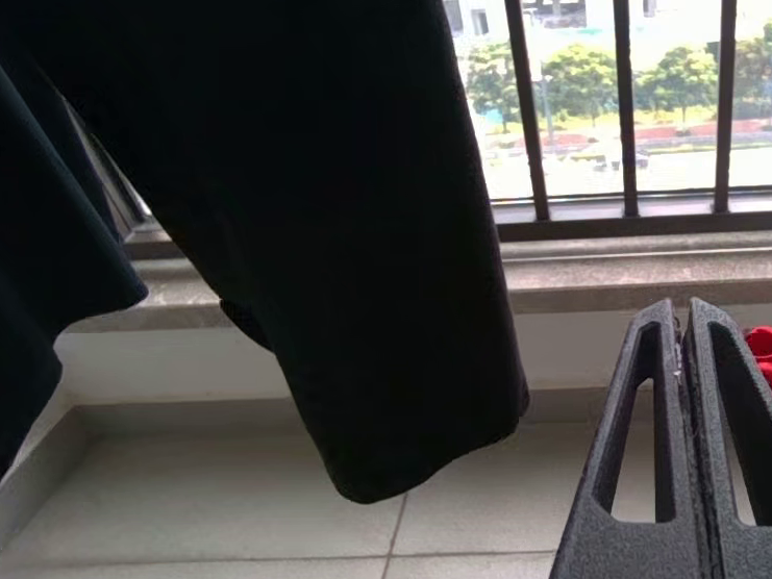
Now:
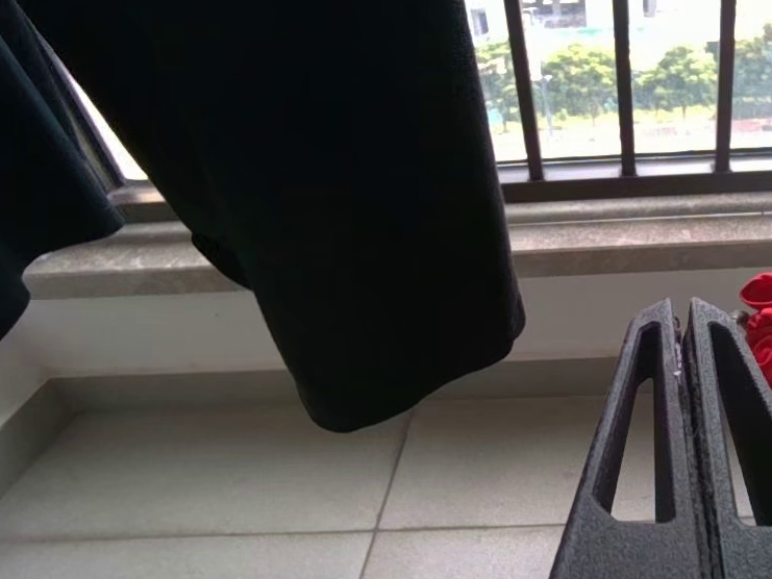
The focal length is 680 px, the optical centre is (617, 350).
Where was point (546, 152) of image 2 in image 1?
[551, 189]
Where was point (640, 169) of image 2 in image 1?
[642, 208]
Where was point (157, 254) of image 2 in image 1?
[179, 290]
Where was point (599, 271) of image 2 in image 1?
[603, 307]
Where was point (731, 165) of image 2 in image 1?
[730, 205]
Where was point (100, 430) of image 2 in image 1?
[121, 455]
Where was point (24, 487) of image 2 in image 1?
[50, 512]
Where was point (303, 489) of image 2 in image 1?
[319, 515]
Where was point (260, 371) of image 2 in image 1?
[275, 399]
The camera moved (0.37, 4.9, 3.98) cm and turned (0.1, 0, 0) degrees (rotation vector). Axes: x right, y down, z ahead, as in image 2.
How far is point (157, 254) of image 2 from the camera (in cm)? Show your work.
Same point in image 1: (179, 290)
Lens distortion: small
With the camera's turn undone = (179, 290) rotated by (-0.1, 0, 0) degrees = (179, 291)
Disparity in y = 291 - 254 = 37 px
Pixels from centre = 291 - 350 = -59 px
Depth = (focal length × move down - pixels from centre × move ahead) / disparity = (680 × 4.9 - (-59) × 3.98) / 37 = (3332 - (-234.82)) / 37 = 3566.82 / 37 = 96.4 cm
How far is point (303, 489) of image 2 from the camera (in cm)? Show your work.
Same point in image 1: (319, 515)
Lens distortion: small
With the camera's turn undone = (319, 515) rotated by (-0.1, 0, 0) degrees = (319, 516)
Disparity in y = 516 - 489 = 27 px
Pixels from centre = 516 - 350 = 166 px
Depth = (focal length × move down - pixels from centre × move ahead) / disparity = (680 × 4.9 - 166 × 3.98) / 27 = (3332 - 660.68) / 27 = 2671.32 / 27 = 98.9 cm
